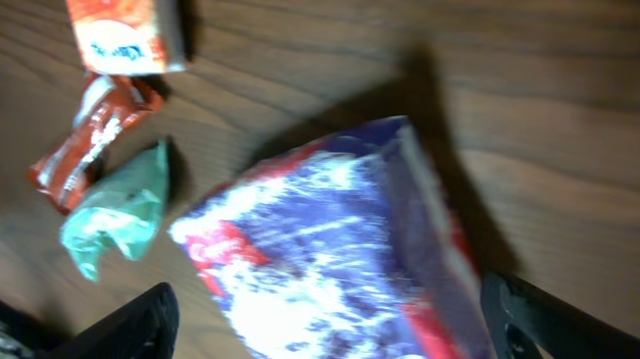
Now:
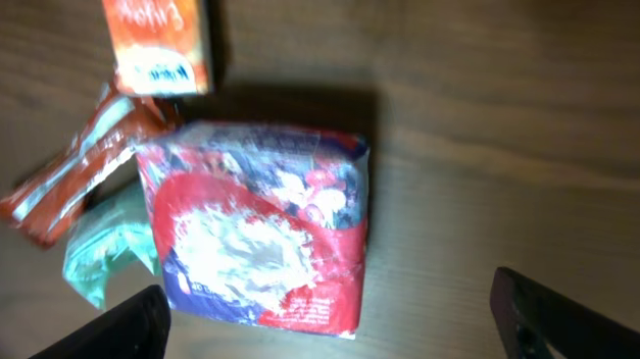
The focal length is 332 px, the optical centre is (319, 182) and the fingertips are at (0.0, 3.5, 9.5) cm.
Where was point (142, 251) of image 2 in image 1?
[117, 233]
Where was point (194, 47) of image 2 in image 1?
[147, 19]
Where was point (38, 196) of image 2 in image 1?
[50, 166]
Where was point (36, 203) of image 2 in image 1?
[50, 172]
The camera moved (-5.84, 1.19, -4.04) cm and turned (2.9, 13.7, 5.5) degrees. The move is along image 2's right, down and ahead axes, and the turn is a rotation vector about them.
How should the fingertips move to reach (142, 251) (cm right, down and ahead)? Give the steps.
Match in image 1: (117, 233)
Lens distortion: small
Corrected for the turn = (117, 233) rotated by (-2.9, -13.7, -5.5) degrees = (-8, 291)
Shift in x = -8 - 142 = -150 px
Pixels from centre = -8 - 319 = -327 px
Depth = (focal length * move right - pixels from centre * move ahead) / shift = (332 * (-5.84) - (-327) * (-4.04)) / (-150) = (-1938.88 - 1321.08) / (-150) = -3259.96 / (-150) = 21.7 cm
Right of the camera: about -11.7 cm
Down from the camera: about 4.6 cm
Offset = (right, down, depth) - fingertips = (-11.7, 4.6, 21.7) - (0.0, 3.5, 9.5) = (-11.7, 1.1, 12.2) cm
Between the fingers? no
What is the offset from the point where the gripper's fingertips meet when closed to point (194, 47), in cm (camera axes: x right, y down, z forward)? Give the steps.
Match in image 1: (147, 19)
Lens distortion: small
Corrected for the turn = (147, 19) rotated by (-2.9, -13.7, -5.5) degrees = (18, 36)
Shift in x = 18 - 194 = -176 px
Pixels from centre = 18 - 319 = -301 px
Depth = (focal length * move right - pixels from centre * move ahead) / shift = (332 * (-5.84) - (-301) * (-4.04)) / (-176) = (-1938.88 - 1216.04) / (-176) = -3154.92 / (-176) = 17.9 cm
Right of the camera = (x - centre x) * depth / focal length = (194 - 319) * 17.9 / 332 = -6.7 cm
Down from the camera = (y - centre y) * depth / focal length = (47 - 182) * 17.9 / 332 = -7.3 cm
Offset = (right, down, depth) - fingertips = (-6.7, -7.3, 17.9) - (0.0, 3.5, 9.5) = (-6.7, -10.8, 8.4) cm
Between the fingers? no
